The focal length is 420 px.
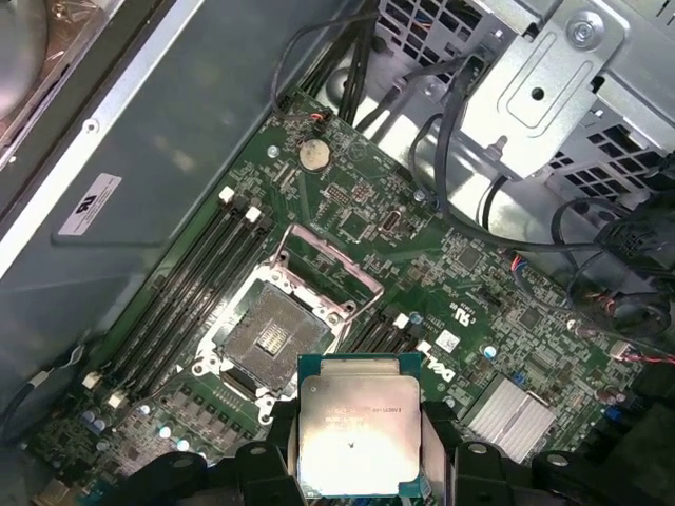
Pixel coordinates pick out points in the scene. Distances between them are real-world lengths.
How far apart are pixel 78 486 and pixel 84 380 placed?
0.262 ft

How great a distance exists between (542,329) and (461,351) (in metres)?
0.06

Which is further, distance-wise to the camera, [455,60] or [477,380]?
[477,380]

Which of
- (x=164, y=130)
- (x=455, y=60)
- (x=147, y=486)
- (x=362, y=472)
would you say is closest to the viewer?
(x=147, y=486)

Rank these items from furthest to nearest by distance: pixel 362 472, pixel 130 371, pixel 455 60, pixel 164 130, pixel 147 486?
pixel 130 371 > pixel 455 60 > pixel 164 130 > pixel 362 472 > pixel 147 486

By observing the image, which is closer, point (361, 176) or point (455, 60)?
point (455, 60)

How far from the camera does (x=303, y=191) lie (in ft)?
0.91

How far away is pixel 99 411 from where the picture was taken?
28.1 cm

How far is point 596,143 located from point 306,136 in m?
0.17

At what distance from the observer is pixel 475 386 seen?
284 mm

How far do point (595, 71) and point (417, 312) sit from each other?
166 mm

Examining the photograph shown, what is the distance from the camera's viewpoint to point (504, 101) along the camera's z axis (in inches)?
7.69

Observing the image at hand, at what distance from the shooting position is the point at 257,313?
0.28m

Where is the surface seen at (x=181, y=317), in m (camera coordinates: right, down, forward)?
(-0.104, 0.040, 0.279)

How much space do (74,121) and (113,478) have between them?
25.9cm

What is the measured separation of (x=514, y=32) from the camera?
0.20m

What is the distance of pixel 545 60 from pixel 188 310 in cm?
25.1

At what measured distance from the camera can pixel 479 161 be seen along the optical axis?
0.959 ft

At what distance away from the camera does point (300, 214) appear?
27.9 cm

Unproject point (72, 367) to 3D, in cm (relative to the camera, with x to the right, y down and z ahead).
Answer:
(-17.3, 7.1, 26.9)

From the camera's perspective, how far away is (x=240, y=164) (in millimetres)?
277

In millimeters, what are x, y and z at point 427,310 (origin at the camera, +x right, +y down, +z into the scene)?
(61, 35, 282)

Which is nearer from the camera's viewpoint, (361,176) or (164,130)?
(164,130)
